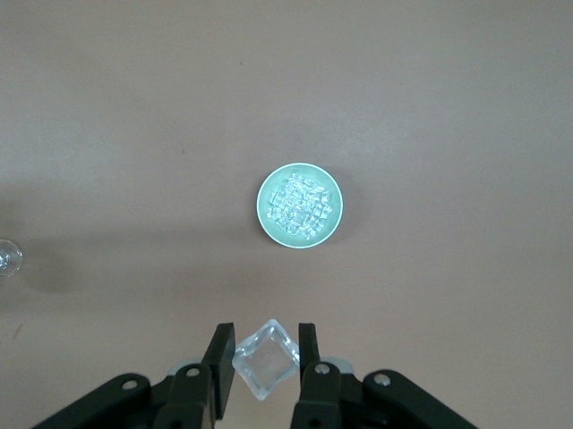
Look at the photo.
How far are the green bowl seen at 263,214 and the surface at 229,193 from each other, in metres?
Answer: It's about 0.076 metres.
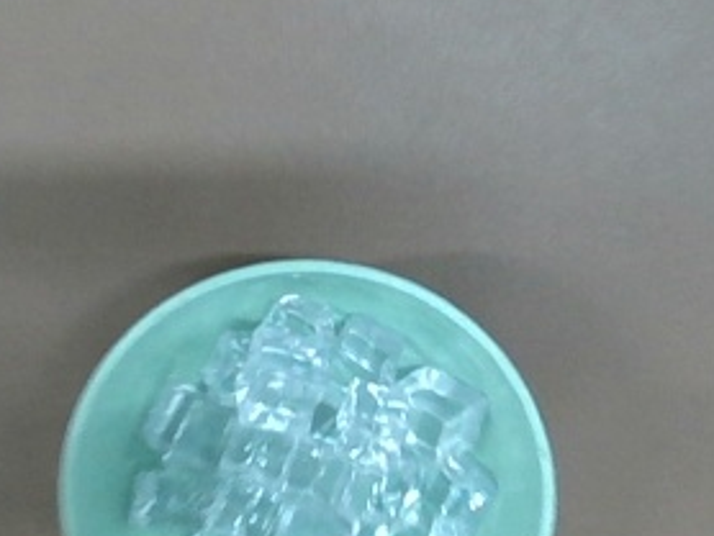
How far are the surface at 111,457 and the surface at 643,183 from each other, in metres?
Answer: It's about 0.182 metres.
